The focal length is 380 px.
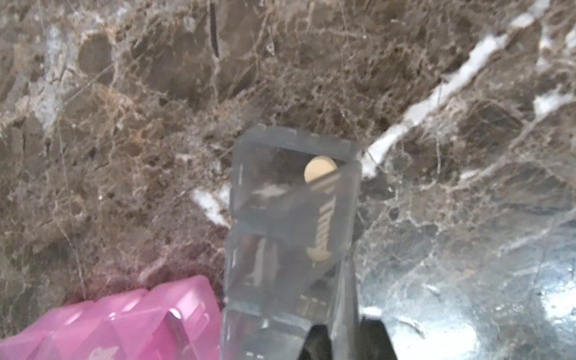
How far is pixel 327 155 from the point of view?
0.133m

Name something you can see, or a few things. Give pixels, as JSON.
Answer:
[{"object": "clear pillbox", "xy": [293, 214]}]

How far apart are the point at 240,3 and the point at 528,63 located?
0.315ft

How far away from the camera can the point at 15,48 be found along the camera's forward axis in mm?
159

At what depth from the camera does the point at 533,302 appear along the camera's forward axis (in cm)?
12.8

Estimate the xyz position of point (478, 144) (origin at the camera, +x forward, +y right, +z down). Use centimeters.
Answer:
(11.6, 6.4, -1.1)

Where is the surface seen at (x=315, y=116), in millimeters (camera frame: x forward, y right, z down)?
(130, 11, -21)

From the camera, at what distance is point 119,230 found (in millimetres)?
173

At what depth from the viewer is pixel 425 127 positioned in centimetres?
12.0

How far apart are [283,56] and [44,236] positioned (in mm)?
133

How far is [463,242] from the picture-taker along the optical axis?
12.9 centimetres

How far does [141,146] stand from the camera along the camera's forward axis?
0.156 meters

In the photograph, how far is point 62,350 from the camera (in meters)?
0.150

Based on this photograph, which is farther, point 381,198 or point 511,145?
point 381,198

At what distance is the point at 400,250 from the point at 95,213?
4.98 inches

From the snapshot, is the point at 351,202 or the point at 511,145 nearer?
the point at 511,145

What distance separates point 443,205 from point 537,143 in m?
0.036
